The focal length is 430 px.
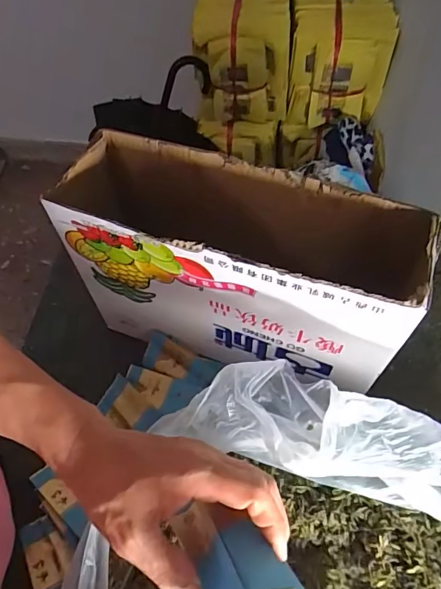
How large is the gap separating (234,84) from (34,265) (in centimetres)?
101.7

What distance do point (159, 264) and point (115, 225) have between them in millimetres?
57

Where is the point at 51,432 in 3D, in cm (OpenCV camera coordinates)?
(-11.0, 9.0, 27.8)

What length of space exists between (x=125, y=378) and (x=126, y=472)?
0.281 meters

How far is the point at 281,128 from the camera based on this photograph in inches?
49.52

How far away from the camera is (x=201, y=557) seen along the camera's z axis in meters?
0.275

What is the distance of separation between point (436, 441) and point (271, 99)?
1080mm

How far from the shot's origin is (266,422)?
0.318m

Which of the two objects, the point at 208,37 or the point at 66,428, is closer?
the point at 66,428

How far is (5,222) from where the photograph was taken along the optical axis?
1784 millimetres

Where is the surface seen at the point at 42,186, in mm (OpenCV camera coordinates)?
(-795, -480, 1901)

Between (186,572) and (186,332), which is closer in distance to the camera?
(186,572)

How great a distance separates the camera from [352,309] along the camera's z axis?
0.350 m

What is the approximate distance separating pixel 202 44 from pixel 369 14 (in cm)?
40.0

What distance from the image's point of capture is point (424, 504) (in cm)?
32.3

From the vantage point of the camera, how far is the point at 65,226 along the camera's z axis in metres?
0.415

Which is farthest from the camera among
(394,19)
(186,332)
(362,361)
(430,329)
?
(394,19)

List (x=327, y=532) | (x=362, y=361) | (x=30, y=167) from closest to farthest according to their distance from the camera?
(x=327, y=532), (x=362, y=361), (x=30, y=167)

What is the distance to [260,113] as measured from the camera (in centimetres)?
121.0

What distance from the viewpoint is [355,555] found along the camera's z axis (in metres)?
0.323

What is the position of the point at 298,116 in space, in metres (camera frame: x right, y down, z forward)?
(0.220, -0.504, 1.210)

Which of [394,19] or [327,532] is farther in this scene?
[394,19]

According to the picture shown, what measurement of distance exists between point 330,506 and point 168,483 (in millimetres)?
149
